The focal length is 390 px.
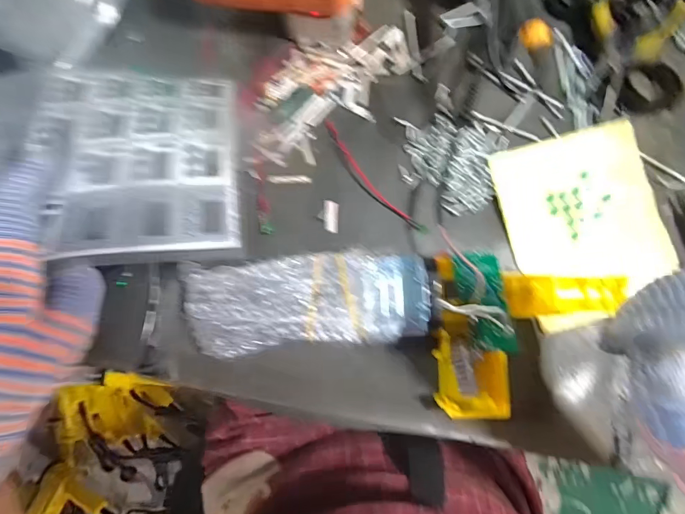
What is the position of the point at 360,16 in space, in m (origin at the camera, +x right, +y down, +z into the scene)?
(0.017, -0.217, 0.339)

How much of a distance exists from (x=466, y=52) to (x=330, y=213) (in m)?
0.194

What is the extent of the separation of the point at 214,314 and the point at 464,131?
0.836 ft

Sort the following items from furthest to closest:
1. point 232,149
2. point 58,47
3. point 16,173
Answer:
point 58,47 > point 232,149 > point 16,173

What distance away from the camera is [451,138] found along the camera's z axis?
12.86 inches

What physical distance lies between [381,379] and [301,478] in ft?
0.440

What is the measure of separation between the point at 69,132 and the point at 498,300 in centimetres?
32.4

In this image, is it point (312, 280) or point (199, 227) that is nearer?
point (199, 227)

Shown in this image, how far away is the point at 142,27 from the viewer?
1.128ft

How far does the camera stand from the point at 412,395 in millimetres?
300

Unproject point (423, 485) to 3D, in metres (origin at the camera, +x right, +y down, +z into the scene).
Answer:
(0.068, 0.188, 0.323)

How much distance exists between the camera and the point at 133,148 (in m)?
0.264

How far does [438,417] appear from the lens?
0.984 feet

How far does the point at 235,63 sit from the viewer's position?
1.080 ft

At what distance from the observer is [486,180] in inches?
12.69

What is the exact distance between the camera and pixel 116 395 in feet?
3.018

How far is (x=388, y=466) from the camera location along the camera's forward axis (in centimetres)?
34.6

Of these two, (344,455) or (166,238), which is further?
(344,455)

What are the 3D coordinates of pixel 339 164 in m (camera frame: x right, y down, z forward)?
(-0.002, -0.080, 0.327)

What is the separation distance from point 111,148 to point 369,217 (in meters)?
0.191

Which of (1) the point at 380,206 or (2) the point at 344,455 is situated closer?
(1) the point at 380,206

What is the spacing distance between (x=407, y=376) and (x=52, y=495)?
108.7cm

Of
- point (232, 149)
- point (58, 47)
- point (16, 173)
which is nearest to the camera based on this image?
point (16, 173)
